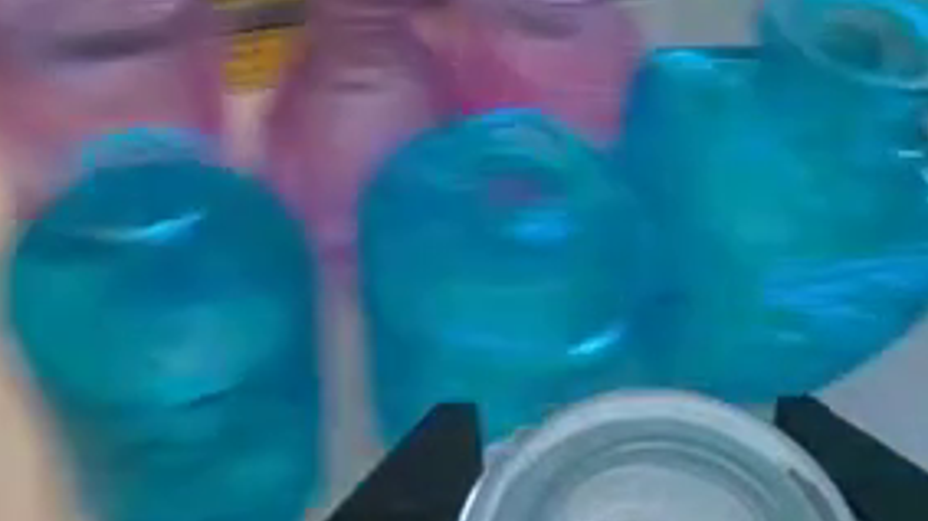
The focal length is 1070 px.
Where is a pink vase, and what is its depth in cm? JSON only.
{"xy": [365, 83], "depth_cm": 25.9}
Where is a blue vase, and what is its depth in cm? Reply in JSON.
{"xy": [811, 204], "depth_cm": 21.5}
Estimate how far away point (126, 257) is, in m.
0.19
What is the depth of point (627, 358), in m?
0.22
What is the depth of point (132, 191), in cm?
19.2
